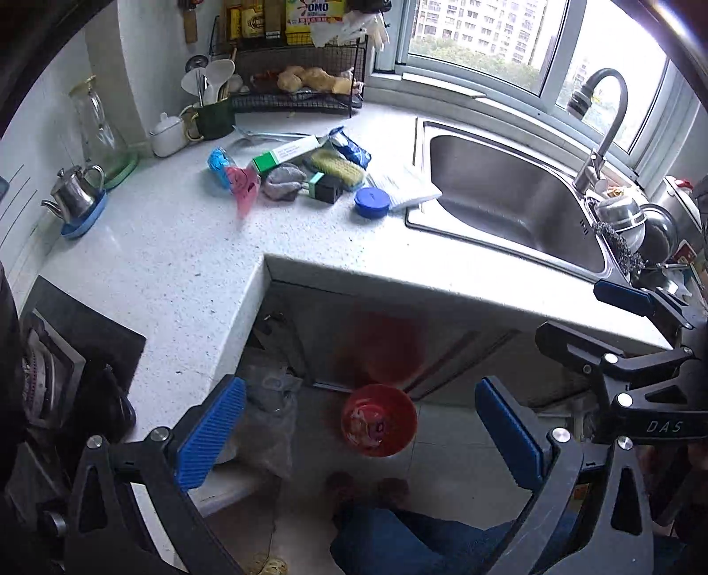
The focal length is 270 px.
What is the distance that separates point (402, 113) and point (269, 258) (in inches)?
20.58

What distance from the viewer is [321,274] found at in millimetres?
297

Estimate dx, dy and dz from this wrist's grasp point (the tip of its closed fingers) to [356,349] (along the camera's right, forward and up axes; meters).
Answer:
(-0.002, 0.410, -0.072)

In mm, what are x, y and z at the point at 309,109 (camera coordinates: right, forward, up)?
(-113, 513, 434)

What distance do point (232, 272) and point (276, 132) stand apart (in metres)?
0.350

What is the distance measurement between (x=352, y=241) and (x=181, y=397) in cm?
24.9

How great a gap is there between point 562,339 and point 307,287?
0.274 metres

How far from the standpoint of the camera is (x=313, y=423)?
0.896 meters

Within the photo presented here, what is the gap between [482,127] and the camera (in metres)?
0.563

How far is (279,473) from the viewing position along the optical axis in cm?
67.0

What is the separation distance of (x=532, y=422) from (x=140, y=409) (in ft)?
1.011

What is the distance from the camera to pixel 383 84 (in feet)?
1.749

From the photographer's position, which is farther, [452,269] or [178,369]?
[452,269]

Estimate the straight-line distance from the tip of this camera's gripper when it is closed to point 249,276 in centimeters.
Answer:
19.5

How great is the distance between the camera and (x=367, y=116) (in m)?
0.513

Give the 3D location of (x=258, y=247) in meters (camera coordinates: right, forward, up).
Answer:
(-0.116, 0.296, 0.058)

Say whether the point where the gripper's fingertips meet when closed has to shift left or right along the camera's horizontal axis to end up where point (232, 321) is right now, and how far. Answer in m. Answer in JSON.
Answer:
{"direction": "left", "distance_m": 0.124}

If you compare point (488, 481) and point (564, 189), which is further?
point (488, 481)

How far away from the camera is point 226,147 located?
42.0 centimetres

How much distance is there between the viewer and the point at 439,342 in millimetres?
449

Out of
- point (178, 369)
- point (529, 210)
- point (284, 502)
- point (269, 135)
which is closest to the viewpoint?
point (178, 369)

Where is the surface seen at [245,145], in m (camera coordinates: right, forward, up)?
(-0.212, 0.423, 0.286)

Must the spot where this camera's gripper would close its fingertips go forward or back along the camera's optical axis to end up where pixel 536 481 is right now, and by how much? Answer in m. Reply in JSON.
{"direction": "back", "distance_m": 0.079}

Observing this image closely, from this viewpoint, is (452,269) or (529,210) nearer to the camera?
(452,269)

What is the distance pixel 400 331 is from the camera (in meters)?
0.428

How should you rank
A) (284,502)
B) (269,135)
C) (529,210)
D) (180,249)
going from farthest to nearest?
(284,502)
(529,210)
(269,135)
(180,249)

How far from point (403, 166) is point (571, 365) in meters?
0.373
